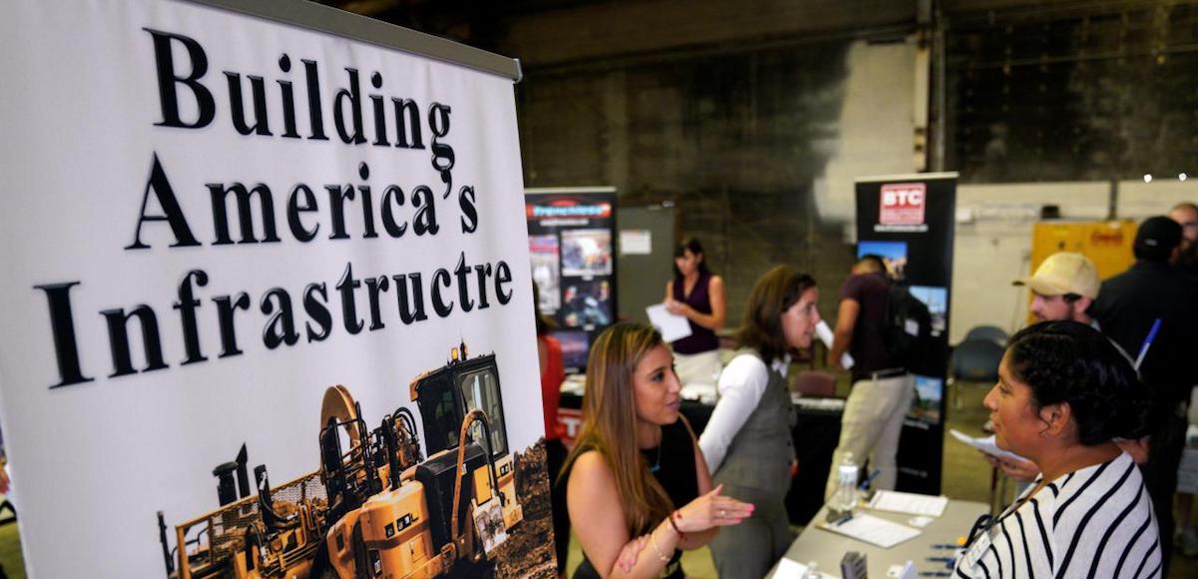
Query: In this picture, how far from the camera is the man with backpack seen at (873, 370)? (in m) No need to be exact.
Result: 4.18 m
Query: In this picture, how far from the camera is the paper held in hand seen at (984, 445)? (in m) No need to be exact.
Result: 2.73 m
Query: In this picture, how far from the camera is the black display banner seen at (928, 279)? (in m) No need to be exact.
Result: 4.60 m
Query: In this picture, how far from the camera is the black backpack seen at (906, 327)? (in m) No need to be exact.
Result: 4.40 m
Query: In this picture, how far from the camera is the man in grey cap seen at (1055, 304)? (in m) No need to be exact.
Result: 3.29 m
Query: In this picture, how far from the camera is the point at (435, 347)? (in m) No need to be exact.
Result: 1.74 m
